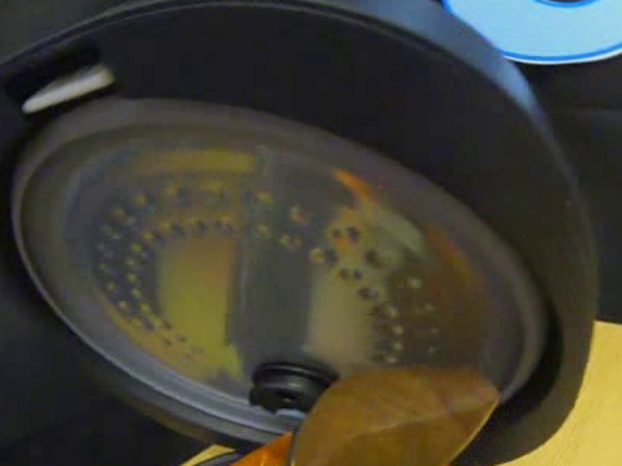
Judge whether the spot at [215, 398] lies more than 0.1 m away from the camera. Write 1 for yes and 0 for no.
1
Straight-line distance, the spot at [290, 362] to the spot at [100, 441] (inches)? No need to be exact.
Straight line: 38 in.
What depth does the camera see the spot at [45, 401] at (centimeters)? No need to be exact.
84 cm from the camera.
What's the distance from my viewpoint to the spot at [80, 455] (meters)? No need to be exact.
About 0.89 m from the camera.
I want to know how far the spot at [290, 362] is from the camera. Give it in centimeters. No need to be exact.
Roughly 21 cm from the viewpoint.
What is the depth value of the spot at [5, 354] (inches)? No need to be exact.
I'd say 31 in.
